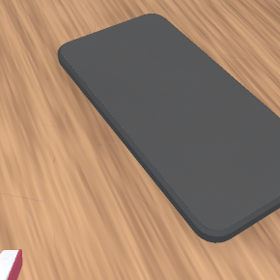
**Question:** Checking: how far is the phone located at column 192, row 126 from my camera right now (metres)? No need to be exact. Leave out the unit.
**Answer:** 0.25

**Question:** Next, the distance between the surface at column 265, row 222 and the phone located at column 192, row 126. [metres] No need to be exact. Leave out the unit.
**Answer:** 0.06

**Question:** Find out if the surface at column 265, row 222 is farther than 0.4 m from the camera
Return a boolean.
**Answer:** False

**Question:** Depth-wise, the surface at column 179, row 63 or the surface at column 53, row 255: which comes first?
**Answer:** surface at column 53, row 255

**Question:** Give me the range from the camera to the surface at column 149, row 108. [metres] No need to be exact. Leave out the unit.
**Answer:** 0.26

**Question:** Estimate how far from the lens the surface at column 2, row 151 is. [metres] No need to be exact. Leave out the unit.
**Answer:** 0.25

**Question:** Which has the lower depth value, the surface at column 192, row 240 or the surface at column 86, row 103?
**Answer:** surface at column 192, row 240

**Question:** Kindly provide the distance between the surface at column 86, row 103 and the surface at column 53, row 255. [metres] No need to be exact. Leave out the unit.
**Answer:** 0.09

